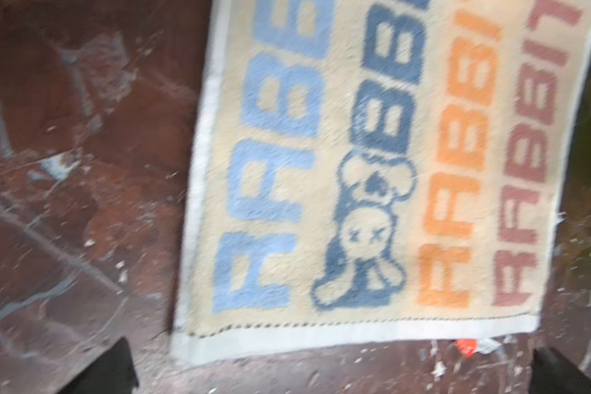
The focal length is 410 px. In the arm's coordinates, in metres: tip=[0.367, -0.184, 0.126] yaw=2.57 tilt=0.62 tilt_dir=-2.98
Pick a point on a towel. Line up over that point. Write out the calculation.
Towel: at (402, 40)
Spot straight below the gripper: (212, 240)
Gap right in the image ~ 0.107 m
Gap up in the image ~ 0.094 m
Image right, in the arm's axes = (cos(yaw), sin(yaw)) = (cos(2.57), sin(2.57)) = (-0.841, 0.541)
Image up, in the arm's axes = (-sin(yaw), cos(yaw)) = (-0.541, -0.841)
Move = gap right * image right + gap up * image up = 0.107 * (-0.841, 0.541) + 0.094 * (-0.541, -0.841) = (-0.141, -0.021) m
Goal = tip + move = (0.367, -0.184) + (-0.141, -0.021) = (0.226, -0.205) m
Distance to move = sqrt((-0.141)**2 + (-0.021)**2) = 0.143 m
Already lined up (within 0.02 m)? 0.143 >= 0.02, so no
